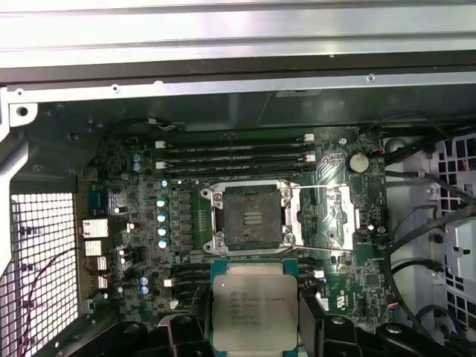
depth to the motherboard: 30.5 cm.
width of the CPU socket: 8.7 cm.
